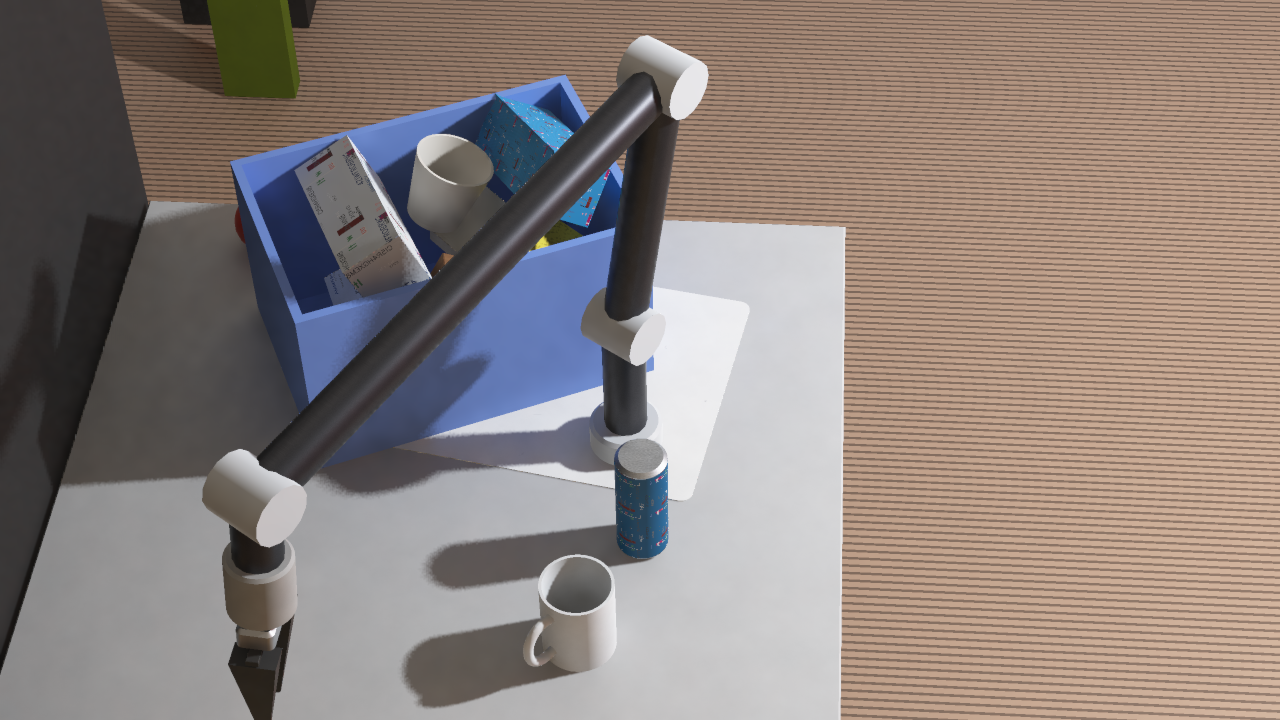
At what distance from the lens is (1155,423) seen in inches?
130.51

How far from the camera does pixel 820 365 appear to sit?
8.230 feet

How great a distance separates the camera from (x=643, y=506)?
2.259 metres

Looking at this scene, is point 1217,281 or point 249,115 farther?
point 249,115

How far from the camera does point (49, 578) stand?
2.318 m

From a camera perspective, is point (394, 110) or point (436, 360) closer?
point (436, 360)

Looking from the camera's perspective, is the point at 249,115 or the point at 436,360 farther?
the point at 249,115

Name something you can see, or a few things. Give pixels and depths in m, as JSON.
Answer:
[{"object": "mug", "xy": [574, 631], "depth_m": 2.182}, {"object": "can", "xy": [641, 498], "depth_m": 2.250}]

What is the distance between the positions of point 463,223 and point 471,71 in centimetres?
146.4

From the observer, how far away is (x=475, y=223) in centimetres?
246.7

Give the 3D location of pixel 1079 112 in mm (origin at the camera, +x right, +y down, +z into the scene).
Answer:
(732, -412, 3792)

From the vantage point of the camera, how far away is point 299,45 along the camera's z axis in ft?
12.927

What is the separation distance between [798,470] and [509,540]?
0.315 m

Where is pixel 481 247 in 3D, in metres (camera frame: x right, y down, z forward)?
(-0.140, -0.099, 2.007)

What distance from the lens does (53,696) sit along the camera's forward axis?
7.278 feet

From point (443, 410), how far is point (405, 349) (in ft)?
1.542

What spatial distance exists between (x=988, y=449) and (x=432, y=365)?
1172 millimetres

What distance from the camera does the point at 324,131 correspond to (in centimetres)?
378.4
